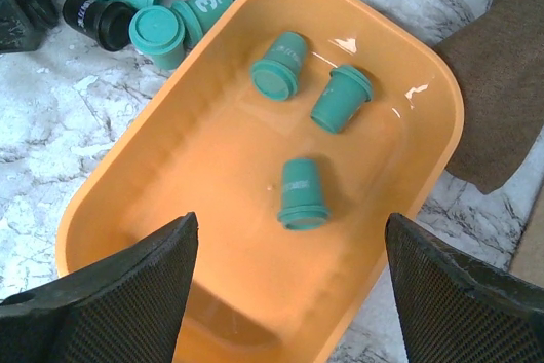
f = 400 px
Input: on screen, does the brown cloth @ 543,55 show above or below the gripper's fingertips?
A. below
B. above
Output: B.
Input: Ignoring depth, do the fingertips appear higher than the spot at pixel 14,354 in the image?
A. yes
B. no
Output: A.
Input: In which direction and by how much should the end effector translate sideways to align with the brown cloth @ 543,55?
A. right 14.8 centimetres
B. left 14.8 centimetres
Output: A.
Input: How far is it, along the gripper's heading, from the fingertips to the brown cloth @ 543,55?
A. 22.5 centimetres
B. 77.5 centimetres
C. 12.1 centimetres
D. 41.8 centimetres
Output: C.
